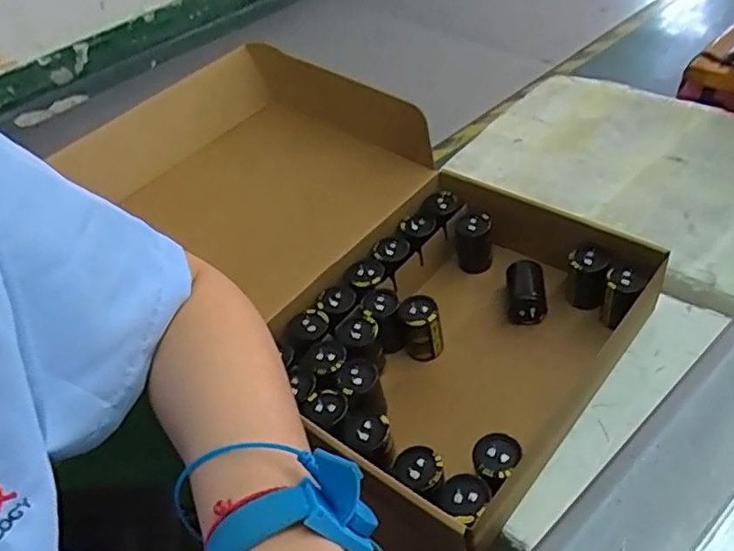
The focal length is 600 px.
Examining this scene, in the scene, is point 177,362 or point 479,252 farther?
point 479,252

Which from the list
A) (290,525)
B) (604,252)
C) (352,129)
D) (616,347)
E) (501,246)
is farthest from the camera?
(352,129)

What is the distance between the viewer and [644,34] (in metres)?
2.21

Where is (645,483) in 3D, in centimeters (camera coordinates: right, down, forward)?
(9.1, 6.8, 18.4)

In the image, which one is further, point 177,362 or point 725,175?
point 725,175

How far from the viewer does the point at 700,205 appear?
612 mm

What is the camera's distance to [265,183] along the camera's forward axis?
0.83 metres

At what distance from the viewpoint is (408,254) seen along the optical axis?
579mm

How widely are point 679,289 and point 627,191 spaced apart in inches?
5.77

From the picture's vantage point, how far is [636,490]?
0.18 m

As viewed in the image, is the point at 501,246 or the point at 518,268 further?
the point at 501,246

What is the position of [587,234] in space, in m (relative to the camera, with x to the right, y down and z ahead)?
(0.201, -0.037, 0.539)

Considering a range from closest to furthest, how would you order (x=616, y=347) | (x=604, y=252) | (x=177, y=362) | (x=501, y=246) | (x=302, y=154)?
1. (x=177, y=362)
2. (x=616, y=347)
3. (x=604, y=252)
4. (x=501, y=246)
5. (x=302, y=154)

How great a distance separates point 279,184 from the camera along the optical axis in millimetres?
819

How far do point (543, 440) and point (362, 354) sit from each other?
0.555 feet

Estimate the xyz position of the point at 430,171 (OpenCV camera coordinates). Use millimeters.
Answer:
(67, -105, 627)

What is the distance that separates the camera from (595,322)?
0.53 metres

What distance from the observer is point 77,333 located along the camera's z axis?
26.1 cm

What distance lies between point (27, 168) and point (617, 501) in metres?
0.24

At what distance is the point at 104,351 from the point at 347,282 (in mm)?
304

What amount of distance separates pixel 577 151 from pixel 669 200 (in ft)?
0.42

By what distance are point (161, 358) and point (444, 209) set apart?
14.69 inches

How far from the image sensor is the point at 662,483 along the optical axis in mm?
183
